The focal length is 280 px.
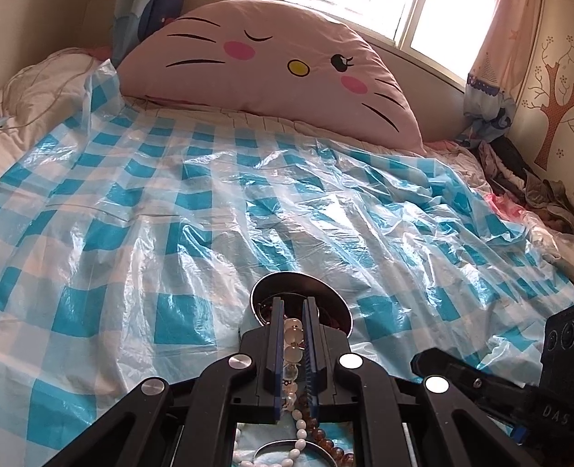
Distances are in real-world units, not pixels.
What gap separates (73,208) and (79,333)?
189 mm

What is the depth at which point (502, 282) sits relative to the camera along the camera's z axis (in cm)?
42.8

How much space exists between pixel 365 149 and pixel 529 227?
62.6 cm

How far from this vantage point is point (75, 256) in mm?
245

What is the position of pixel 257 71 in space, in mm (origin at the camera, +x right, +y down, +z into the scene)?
(-91, -501, 770)

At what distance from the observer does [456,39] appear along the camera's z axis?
106.4 centimetres

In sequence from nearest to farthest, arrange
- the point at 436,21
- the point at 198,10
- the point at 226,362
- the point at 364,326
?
the point at 226,362
the point at 364,326
the point at 198,10
the point at 436,21

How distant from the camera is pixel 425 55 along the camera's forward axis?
112.4 cm

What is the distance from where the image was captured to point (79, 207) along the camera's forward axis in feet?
0.982

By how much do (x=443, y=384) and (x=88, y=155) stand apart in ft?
1.933

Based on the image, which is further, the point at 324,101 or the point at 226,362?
the point at 324,101

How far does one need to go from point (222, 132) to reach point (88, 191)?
0.457 m

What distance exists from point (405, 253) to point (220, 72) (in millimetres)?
724

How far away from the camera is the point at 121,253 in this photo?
0.265m

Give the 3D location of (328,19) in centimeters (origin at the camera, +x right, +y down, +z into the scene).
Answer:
(14.8, -77.6, 80.1)

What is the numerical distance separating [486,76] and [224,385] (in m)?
1.581

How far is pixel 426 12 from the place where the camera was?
3.224ft

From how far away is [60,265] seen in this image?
22.6 cm

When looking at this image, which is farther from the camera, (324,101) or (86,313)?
(324,101)

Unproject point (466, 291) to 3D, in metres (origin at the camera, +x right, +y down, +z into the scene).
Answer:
(0.273, 0.088, 0.360)

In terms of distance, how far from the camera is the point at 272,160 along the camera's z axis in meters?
0.635

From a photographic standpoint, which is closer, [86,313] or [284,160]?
[86,313]

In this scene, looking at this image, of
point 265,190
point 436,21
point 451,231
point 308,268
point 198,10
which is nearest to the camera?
point 308,268
